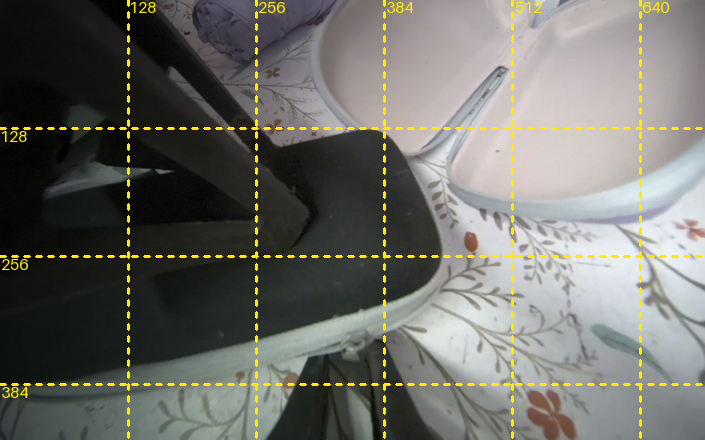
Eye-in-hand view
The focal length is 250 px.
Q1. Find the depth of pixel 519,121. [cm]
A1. 14.2 cm

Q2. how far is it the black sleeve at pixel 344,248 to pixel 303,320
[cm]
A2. 2.4 cm

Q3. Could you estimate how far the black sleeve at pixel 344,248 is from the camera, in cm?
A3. 8.1 cm

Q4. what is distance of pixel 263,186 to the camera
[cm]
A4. 6.7 cm

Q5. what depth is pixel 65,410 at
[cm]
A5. 10.4 cm

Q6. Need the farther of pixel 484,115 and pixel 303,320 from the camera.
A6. pixel 484,115

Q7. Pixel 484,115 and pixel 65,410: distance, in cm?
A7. 23.9 cm

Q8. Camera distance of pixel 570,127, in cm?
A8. 12.9 cm

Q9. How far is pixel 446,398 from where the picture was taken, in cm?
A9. 9.1 cm

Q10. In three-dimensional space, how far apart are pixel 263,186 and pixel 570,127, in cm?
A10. 15.7 cm

